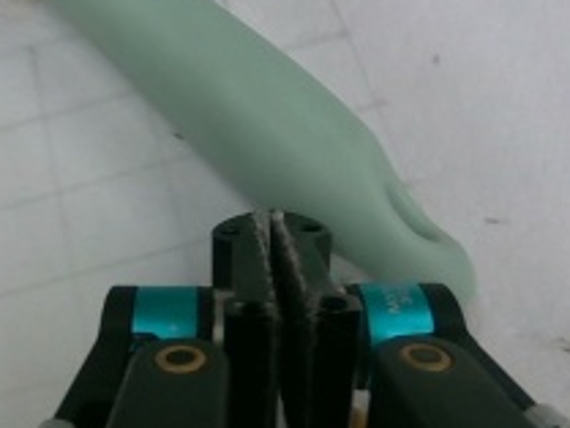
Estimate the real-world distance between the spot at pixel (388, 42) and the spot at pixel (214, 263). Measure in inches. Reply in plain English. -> The vector from the spot at pixel (388, 42) to the spot at pixel (214, 263) has a length of 3.0in.
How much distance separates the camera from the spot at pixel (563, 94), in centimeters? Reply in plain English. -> From the lens, the spot at pixel (563, 94) is about 13.5cm away.
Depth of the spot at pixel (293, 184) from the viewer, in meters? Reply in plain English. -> From where the picture was taken, the spot at pixel (293, 184) is about 0.100m away.
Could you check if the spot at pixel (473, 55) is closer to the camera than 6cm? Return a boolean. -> false
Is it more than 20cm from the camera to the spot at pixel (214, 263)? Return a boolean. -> false
